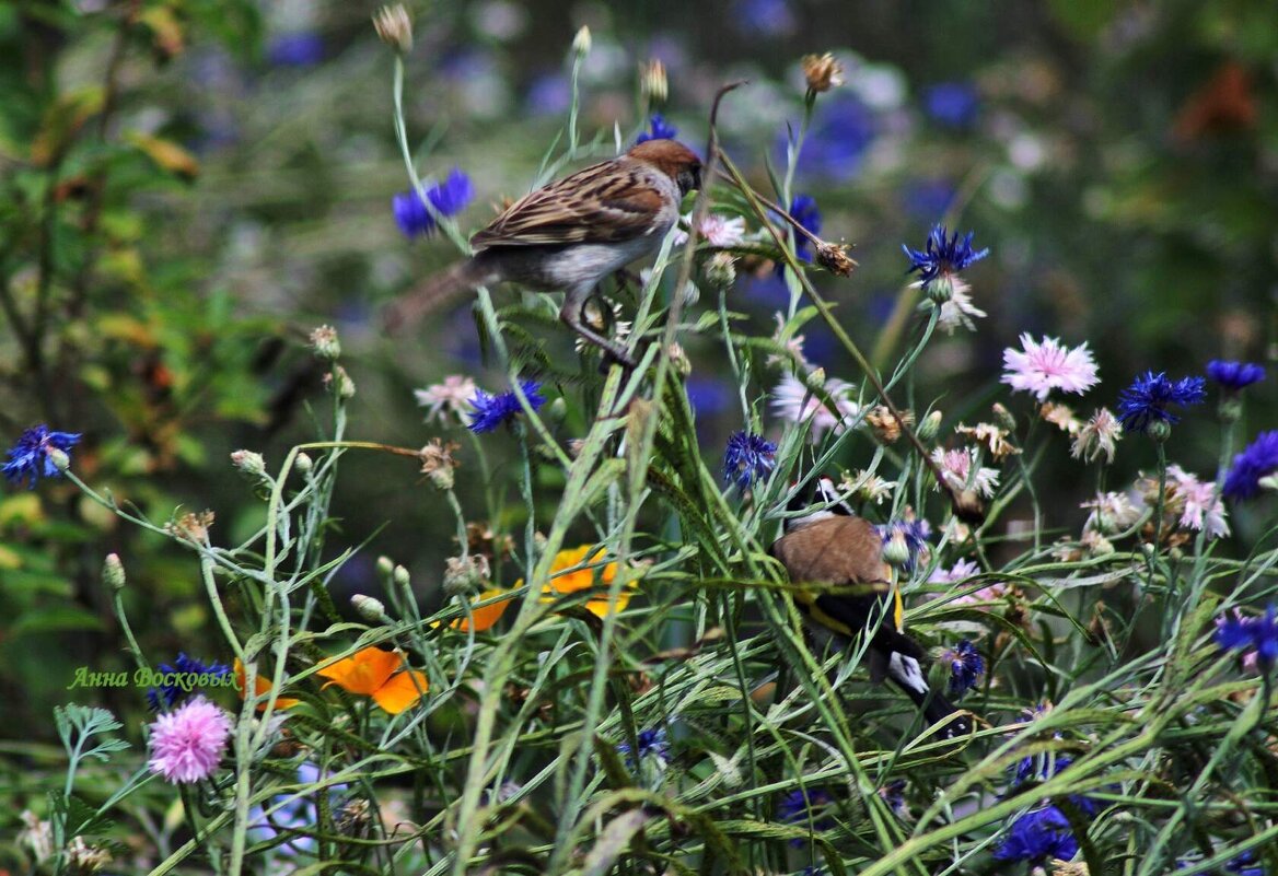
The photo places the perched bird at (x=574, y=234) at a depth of 34.2 in.
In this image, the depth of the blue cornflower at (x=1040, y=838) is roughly 29.5 in.
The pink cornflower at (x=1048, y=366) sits 32.6 in from the camera.
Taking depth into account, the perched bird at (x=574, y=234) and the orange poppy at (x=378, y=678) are 8.2 in apart.
